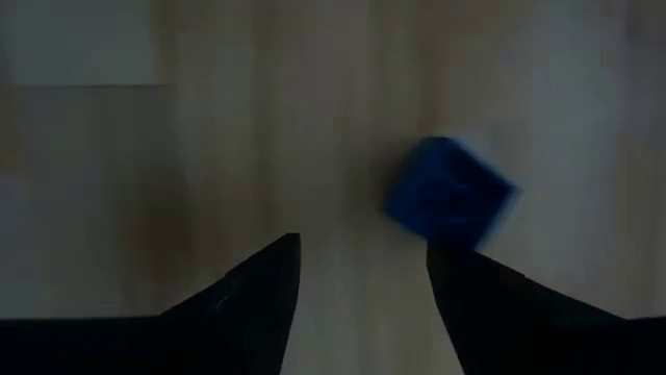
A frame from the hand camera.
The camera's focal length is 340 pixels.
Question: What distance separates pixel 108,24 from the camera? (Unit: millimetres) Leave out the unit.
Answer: 104

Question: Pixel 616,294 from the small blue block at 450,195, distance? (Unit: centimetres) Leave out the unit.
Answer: 12.1

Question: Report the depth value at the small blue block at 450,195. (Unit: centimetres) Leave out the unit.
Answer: 11.0

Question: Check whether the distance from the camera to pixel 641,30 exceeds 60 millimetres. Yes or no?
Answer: Yes.

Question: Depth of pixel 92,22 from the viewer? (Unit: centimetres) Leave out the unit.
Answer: 10.3

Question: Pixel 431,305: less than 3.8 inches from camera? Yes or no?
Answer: No.

